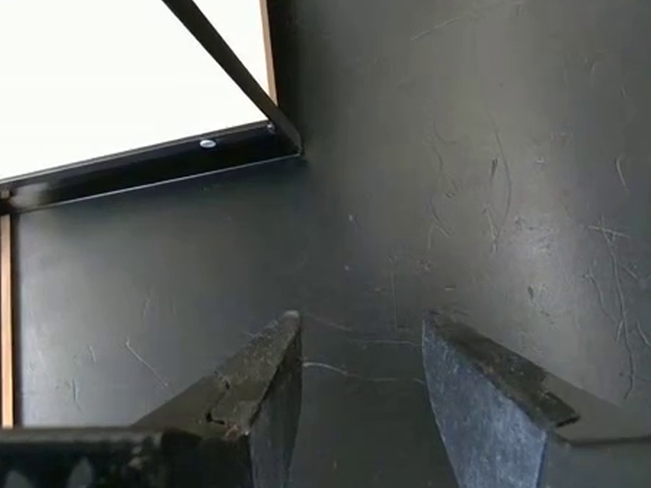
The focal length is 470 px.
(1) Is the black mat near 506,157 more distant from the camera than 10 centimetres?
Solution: Yep.
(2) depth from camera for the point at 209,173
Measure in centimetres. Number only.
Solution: 26.0
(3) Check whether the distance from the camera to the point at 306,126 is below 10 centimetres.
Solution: Nope.
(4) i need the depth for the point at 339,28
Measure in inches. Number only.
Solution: 10.1
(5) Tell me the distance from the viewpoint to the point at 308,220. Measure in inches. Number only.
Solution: 9.6
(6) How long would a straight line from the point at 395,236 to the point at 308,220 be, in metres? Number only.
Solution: 0.045
